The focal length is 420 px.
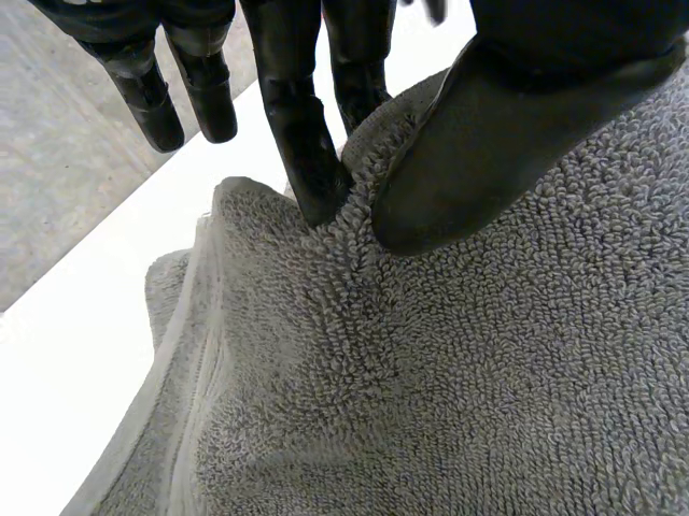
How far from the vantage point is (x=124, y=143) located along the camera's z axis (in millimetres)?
652

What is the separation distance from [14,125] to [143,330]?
0.392m

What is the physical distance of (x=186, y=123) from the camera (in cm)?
71.2

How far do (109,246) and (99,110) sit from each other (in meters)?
0.217

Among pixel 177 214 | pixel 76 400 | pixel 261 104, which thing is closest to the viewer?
pixel 76 400

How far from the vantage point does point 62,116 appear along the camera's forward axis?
0.590 meters

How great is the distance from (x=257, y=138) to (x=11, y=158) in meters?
0.329

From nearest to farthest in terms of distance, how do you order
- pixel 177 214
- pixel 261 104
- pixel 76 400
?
pixel 76 400 → pixel 177 214 → pixel 261 104

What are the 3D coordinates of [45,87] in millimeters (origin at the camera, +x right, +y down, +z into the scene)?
(-408, -237, 570)

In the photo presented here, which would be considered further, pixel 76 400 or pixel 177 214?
pixel 177 214

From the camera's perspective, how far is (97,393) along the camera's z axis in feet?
1.153

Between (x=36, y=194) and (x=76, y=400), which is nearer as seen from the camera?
(x=76, y=400)

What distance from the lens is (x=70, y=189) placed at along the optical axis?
61.3cm

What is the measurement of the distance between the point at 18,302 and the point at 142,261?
25.6 centimetres

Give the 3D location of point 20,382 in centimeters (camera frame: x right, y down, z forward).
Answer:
(-32.7, 12.2, 42.2)

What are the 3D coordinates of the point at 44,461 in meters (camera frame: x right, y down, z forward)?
(-0.234, 0.156, 0.325)

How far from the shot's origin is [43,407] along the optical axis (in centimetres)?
37.3

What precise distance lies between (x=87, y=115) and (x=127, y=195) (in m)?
0.126

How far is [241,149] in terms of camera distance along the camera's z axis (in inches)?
22.56

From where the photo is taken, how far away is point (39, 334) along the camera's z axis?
0.478 m

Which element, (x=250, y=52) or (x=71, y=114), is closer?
(x=71, y=114)

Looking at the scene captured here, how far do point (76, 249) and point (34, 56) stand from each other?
10.37 inches

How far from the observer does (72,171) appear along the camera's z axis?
611 millimetres
